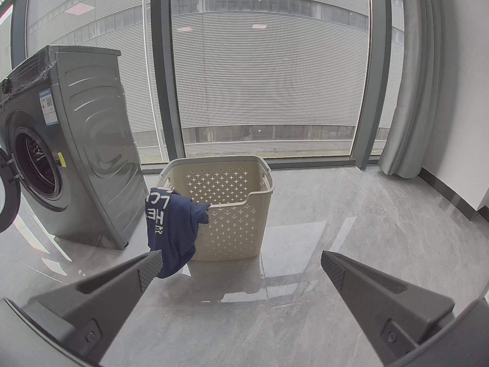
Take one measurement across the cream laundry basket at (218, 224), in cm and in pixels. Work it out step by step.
True size ≈ 42.2 cm
Edge pixels: (213, 157), (221, 261)
Size in pixels = √((221 - 213)² + (261 - 157)²) = 104 px
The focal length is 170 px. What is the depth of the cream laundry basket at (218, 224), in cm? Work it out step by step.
Depth = focal length · true size / size in pixels = 170 · 42.2 / 104 = 69.0 cm
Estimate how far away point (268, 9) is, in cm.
85.6
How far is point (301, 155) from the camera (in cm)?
139.7
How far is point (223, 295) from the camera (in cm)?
52.2
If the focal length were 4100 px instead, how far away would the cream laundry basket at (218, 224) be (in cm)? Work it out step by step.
Depth = focal length · true size / size in pixels = 4100 · 42.2 / 104 = 1663.7 cm
